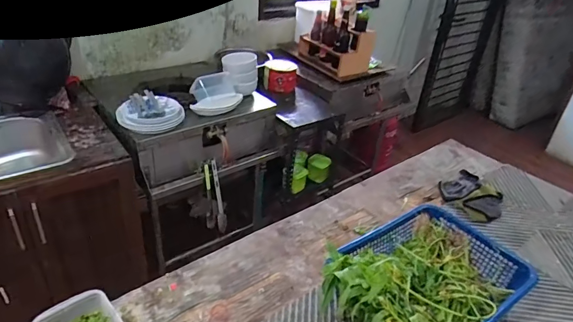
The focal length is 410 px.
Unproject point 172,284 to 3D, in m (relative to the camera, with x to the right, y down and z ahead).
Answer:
(-0.218, 0.237, 0.774)

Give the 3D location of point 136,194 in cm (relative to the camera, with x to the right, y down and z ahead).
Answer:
(-51.9, 11.6, 139.8)

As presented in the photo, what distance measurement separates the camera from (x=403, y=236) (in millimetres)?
870

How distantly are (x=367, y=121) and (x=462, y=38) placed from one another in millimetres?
943

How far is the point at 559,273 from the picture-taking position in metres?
0.878

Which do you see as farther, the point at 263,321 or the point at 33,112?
the point at 33,112

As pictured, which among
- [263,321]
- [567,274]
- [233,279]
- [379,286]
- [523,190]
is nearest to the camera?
[379,286]

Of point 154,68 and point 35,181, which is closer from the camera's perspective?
point 35,181

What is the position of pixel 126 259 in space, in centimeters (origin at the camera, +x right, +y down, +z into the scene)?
(-58.5, 36.1, 147.7)

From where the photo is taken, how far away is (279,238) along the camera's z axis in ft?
2.943

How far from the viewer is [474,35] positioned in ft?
7.924

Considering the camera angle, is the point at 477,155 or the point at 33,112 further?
the point at 33,112

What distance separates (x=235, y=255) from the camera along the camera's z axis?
33.25 inches

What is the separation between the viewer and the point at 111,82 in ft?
5.687

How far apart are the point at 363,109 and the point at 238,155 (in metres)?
0.792

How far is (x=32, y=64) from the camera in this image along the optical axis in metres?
1.359

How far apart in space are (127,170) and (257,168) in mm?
553

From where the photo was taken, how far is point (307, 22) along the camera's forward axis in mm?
1959

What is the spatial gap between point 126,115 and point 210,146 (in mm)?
309

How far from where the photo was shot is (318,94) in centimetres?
187.3

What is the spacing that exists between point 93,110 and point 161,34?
19.44 inches

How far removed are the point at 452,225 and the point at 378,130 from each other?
1.369 m

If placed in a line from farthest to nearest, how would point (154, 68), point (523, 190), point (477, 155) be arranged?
point (154, 68)
point (477, 155)
point (523, 190)
